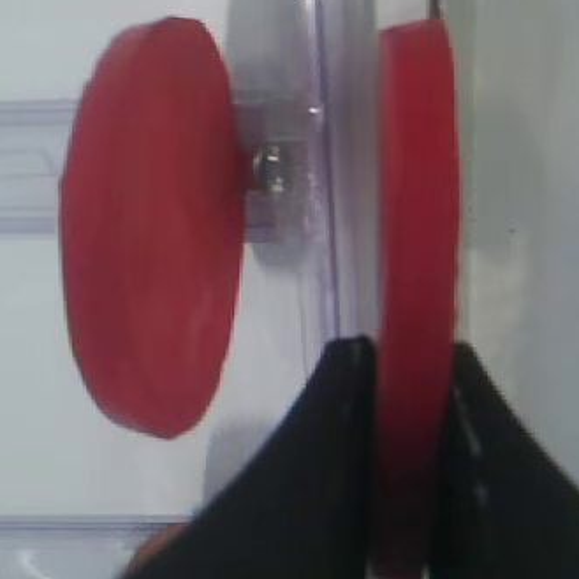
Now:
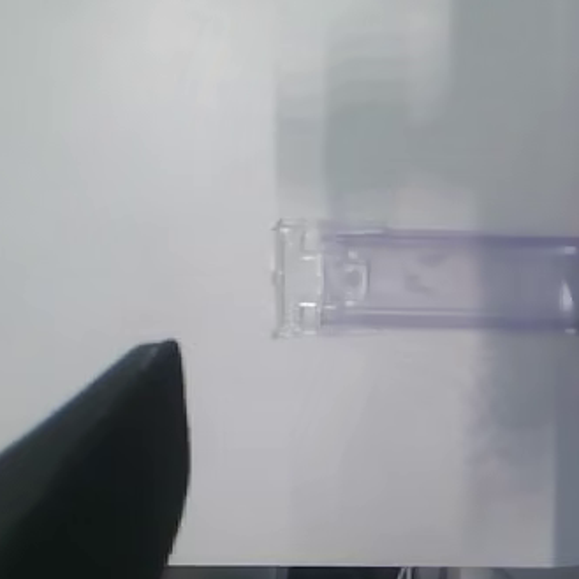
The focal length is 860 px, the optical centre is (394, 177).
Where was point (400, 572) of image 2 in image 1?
out of view
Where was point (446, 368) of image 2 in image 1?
out of view
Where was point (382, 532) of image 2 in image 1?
out of view
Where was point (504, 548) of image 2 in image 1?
out of view
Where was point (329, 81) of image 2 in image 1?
out of view
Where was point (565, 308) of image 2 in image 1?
out of view
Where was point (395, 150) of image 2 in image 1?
out of view
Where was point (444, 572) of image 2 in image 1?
out of view
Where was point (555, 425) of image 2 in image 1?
out of view
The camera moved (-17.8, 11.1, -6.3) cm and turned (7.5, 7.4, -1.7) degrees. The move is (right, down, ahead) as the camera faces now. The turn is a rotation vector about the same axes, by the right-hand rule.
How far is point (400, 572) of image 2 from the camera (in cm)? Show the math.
Same point in image 1: out of view, so can't triangulate
Depth by eye ≈ 32.1 cm
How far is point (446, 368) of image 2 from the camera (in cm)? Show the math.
Same point in image 1: out of view, so can't triangulate
Depth by eye ≈ 29.8 cm
